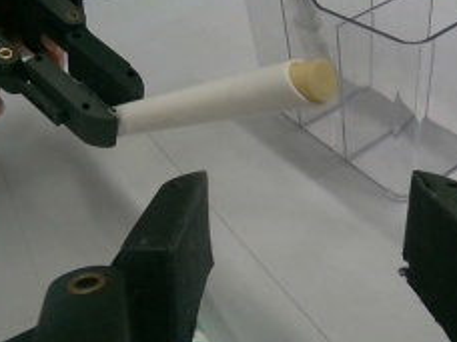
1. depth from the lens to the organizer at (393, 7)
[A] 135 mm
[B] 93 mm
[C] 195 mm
[C]
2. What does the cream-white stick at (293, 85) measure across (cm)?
1.1 cm
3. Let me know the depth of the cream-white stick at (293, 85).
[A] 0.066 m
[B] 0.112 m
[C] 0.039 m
[B]
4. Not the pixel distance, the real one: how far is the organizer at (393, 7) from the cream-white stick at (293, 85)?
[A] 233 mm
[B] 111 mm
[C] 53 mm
[B]
